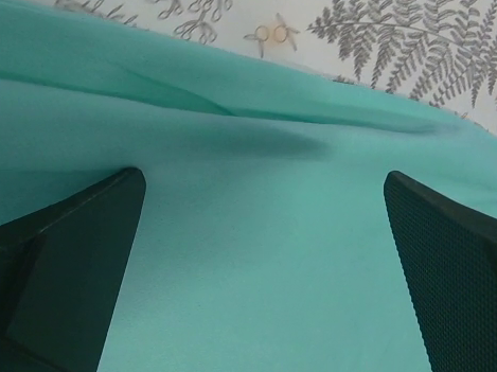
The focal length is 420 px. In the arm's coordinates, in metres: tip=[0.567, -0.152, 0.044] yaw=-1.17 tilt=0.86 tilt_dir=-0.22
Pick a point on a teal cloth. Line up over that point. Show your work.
Teal cloth: pixel (264, 272)
Where the gripper would land: (231, 163)
Gap right in the image ~ 0.017 m
Gap up in the image ~ -0.055 m
Image right, in the arm's axes = (cos(yaw), sin(yaw)) = (cos(-1.17), sin(-1.17)) = (0.390, -0.921)
Image up, in the arm's axes = (-sin(yaw), cos(yaw)) = (0.921, 0.390)
Move = gap right * image right + gap up * image up = 0.017 * (0.390, -0.921) + (-0.055) * (0.921, 0.390) = (-0.044, -0.037) m
Target = tip + move = (0.567, -0.152) + (-0.044, -0.037) = (0.523, -0.189) m
Distance to move = sqrt((-0.044)**2 + (-0.037)**2) = 0.057 m
Lined up before the move (within 0.02 m)? 0.057 >= 0.02, so no
